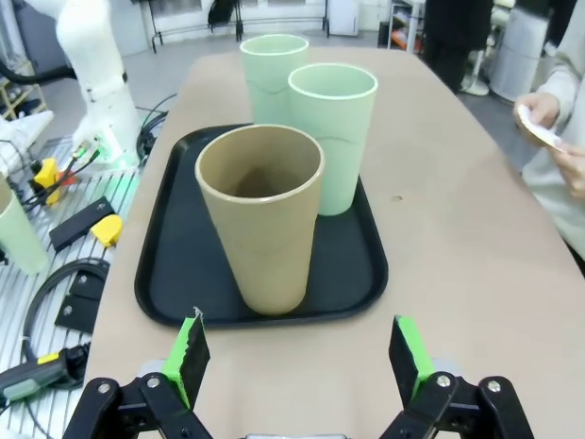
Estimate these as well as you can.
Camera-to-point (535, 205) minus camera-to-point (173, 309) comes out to 99 millimetres.
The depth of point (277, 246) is 234 millimetres.
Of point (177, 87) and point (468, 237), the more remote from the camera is point (177, 87).
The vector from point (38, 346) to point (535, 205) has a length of 815 millimetres.
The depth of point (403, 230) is 392 millimetres.
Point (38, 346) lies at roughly 428 millimetres from the camera.
